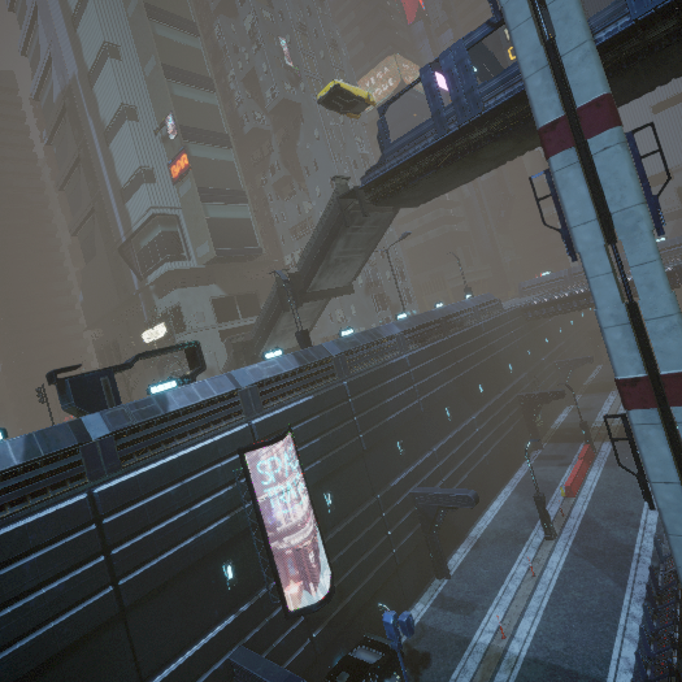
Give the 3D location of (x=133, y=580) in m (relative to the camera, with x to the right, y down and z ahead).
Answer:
(-6.34, 7.25, 12.68)

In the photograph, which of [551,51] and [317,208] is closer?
[551,51]

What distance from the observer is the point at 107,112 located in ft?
125

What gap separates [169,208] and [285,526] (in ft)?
104

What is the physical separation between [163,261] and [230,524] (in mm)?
29534

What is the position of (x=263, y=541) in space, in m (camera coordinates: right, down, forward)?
(-3.07, 7.77, 16.40)

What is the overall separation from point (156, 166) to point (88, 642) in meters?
37.1

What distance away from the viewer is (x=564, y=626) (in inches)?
716

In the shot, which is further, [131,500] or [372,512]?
[372,512]

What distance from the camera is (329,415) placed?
20.0 meters

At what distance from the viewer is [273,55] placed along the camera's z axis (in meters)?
46.6

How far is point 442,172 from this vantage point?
754 inches

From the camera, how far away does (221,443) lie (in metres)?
15.7

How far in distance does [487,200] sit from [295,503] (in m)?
72.2

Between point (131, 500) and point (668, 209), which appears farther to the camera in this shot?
point (668, 209)

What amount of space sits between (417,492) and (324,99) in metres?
22.3

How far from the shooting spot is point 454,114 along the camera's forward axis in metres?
17.3

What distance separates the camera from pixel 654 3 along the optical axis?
12549 mm

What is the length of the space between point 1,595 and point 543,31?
22.9m

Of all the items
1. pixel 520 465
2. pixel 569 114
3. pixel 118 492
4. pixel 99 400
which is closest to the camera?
pixel 118 492

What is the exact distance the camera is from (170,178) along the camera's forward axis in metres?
38.3

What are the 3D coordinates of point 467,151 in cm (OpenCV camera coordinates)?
(532, -808, 1758)

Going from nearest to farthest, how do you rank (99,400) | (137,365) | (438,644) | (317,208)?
1. (99,400)
2. (438,644)
3. (137,365)
4. (317,208)
